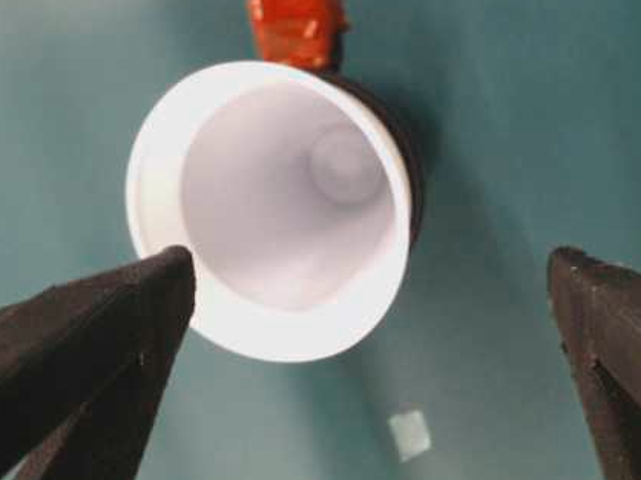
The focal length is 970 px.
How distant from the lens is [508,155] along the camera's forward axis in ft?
1.10

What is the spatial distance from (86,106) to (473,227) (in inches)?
5.72

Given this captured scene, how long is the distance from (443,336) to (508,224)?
47 mm

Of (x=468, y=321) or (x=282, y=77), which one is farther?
(x=468, y=321)

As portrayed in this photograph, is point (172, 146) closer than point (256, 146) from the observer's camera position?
Yes

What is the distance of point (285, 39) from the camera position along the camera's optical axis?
27.5cm

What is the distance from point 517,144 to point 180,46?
12.4 centimetres

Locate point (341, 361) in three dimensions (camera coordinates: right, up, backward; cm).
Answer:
(0.8, -4.4, -35.2)

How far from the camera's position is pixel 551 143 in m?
0.33

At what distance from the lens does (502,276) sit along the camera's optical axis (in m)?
0.34

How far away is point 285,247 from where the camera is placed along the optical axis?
0.32 metres

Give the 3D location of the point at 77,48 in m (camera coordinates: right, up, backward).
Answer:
(-0.086, 0.068, -0.352)

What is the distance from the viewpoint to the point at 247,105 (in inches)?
11.26

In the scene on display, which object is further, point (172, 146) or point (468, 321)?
point (468, 321)

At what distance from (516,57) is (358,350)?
0.12m

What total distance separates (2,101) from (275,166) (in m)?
0.11

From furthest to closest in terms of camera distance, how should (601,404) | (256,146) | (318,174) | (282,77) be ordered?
1. (318,174)
2. (256,146)
3. (282,77)
4. (601,404)

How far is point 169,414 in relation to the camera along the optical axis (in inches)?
14.32

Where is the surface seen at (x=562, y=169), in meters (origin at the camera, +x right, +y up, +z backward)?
(0.084, 0.025, -0.332)

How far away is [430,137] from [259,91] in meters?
0.08

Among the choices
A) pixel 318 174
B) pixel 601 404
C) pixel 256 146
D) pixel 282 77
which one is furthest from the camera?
pixel 318 174

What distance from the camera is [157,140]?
26.5 cm

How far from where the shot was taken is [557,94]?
1.081 ft
